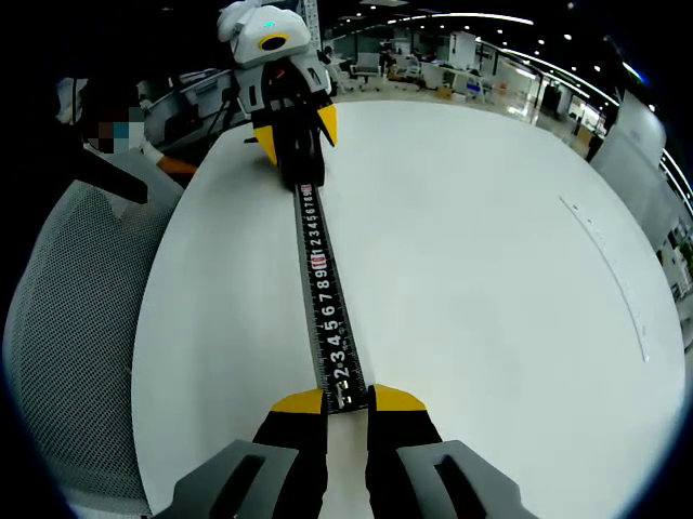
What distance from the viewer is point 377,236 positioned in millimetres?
191

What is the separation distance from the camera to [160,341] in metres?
0.143

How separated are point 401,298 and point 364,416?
0.274ft

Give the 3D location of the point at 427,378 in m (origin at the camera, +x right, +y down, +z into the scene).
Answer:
(0.048, 0.064, 0.127)

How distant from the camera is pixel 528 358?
0.125 meters

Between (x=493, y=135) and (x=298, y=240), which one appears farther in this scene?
(x=493, y=135)

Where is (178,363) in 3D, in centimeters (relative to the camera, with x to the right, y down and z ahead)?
(-13.5, 6.9, 13.4)

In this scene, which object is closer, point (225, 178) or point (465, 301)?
point (465, 301)

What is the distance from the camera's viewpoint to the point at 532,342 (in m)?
0.131

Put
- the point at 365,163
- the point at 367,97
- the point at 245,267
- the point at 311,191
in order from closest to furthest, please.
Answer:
the point at 245,267, the point at 311,191, the point at 365,163, the point at 367,97

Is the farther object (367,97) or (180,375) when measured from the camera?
(367,97)

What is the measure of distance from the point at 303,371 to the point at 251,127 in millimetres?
513

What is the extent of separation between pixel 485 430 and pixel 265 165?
36.7cm

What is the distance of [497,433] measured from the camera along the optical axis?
101 mm

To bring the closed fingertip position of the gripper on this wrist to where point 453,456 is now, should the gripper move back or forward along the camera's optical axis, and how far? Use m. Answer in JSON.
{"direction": "back", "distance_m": 0.080}

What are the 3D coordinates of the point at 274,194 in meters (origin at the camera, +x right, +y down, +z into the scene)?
(-0.083, -0.091, 0.234)

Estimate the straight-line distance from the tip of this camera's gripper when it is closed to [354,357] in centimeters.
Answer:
1.5

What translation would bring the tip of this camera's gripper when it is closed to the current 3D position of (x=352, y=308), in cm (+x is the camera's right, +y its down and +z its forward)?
(-0.2, -4.0, 3.0)

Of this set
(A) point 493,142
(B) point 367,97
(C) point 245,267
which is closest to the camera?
(C) point 245,267

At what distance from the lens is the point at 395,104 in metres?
0.432

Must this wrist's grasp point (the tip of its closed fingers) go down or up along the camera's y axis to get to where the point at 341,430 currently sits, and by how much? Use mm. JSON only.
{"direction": "down", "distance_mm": 29}

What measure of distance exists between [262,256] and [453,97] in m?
4.362

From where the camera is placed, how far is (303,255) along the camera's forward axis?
0.571ft

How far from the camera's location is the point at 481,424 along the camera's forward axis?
0.349ft

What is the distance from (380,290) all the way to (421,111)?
0.467 m

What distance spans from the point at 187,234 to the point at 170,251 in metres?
0.029

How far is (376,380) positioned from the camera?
12.9cm
